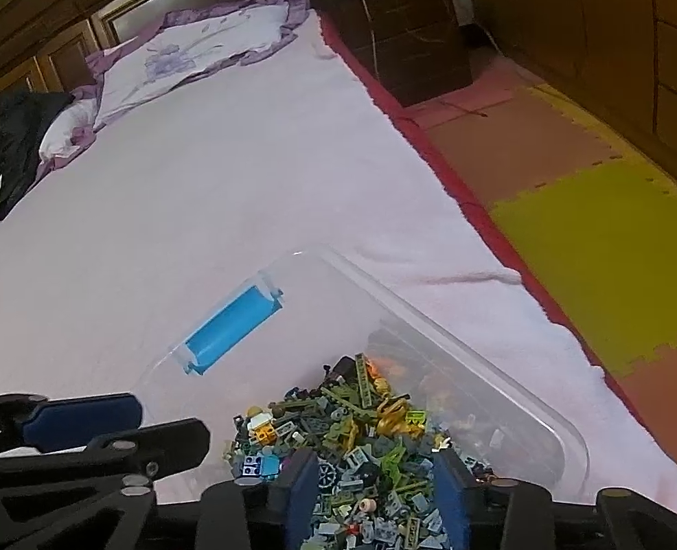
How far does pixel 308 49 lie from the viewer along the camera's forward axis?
1217 mm

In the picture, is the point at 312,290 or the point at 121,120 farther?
the point at 121,120

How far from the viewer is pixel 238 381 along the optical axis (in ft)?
1.325

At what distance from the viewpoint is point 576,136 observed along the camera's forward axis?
1.330 metres

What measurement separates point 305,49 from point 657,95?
0.867 meters

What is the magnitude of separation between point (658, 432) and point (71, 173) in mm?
1484

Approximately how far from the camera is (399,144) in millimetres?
724

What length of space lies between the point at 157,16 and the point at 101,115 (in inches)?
16.57

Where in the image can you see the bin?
(440, 374)

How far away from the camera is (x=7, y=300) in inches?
34.34

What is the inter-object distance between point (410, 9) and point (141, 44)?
2.939 ft

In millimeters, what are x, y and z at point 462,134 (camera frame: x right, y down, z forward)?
(370, -435, 1499)

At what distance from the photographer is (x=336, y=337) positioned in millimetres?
436

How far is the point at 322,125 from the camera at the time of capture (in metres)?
0.847

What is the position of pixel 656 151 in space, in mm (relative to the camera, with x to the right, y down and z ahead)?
(799, -342, 1104)

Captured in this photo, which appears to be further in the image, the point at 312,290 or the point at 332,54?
the point at 332,54

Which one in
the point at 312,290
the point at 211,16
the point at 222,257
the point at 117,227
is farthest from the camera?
the point at 211,16

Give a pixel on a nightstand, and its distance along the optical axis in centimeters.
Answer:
(406, 25), 150.1 centimeters

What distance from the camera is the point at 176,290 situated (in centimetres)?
64.3
